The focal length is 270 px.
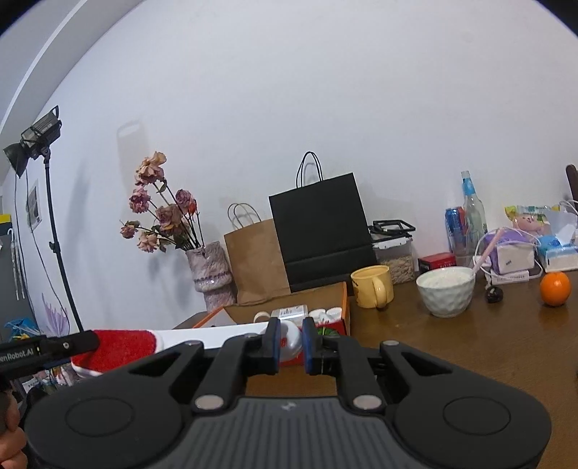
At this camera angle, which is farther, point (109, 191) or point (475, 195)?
point (109, 191)

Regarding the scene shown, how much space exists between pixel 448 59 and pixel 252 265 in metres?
0.98

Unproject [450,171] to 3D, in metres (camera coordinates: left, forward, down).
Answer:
(-0.490, 0.686, -0.271)

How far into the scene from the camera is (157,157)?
0.63 meters

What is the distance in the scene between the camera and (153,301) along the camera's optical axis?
3.653 ft

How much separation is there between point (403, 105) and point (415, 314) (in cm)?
62.8

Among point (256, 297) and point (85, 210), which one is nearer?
point (256, 297)

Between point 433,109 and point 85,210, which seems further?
point 85,210

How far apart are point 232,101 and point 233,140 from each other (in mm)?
156

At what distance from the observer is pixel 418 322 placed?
0.46 meters

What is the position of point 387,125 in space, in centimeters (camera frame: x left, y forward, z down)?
(-29.6, 71.2, -41.2)

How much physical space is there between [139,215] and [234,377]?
117.6 cm

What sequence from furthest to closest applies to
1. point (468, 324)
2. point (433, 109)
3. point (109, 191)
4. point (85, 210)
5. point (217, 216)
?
point (85, 210) → point (109, 191) → point (217, 216) → point (433, 109) → point (468, 324)

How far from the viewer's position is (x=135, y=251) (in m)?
1.09

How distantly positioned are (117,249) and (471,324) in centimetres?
138.9

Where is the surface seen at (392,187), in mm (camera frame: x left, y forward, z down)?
(-308, 750, -221)

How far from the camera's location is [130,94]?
94.0cm

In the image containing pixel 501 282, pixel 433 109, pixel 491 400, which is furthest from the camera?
pixel 433 109

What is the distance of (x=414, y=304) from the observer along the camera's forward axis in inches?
20.97

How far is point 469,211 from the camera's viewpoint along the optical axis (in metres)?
0.65

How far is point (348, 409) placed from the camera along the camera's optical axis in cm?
5.4

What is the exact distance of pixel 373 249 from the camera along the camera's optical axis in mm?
699

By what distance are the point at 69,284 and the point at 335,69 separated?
1901 millimetres
